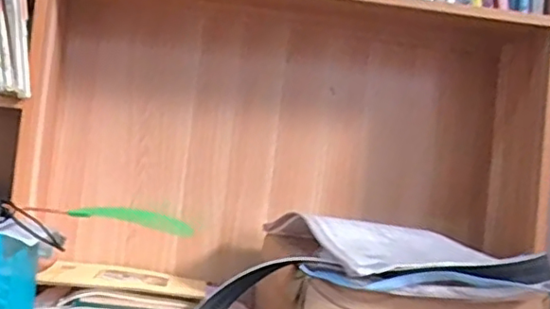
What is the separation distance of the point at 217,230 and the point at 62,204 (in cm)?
27.1

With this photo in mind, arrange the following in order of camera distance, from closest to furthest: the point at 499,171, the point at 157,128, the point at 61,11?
the point at 61,11 → the point at 157,128 → the point at 499,171

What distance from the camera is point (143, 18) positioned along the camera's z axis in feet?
3.209

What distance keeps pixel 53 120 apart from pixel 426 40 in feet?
2.062

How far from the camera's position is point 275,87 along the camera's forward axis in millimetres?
1124

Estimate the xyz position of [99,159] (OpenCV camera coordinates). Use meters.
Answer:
(-0.304, 0.008, 1.015)

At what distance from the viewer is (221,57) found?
105.7 cm

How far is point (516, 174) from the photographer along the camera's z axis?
1.204 m

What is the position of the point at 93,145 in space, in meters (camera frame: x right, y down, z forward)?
(-0.314, -0.015, 1.009)

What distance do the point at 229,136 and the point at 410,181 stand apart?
0.431 metres

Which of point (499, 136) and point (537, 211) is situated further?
point (537, 211)

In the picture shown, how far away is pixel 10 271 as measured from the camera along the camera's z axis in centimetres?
67.5

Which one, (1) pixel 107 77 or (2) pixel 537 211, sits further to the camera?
(2) pixel 537 211

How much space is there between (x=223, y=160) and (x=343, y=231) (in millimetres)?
287

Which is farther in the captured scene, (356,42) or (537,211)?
(537,211)

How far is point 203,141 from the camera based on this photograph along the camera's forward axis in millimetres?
1056

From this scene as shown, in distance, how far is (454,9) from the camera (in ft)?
3.023

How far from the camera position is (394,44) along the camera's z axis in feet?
3.356

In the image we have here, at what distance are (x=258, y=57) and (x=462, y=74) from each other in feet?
1.151

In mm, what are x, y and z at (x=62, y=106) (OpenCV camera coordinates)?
(-358, -81, 978)

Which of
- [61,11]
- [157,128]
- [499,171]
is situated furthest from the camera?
[499,171]

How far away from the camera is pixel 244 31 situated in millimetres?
1002

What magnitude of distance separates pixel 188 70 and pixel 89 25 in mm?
191
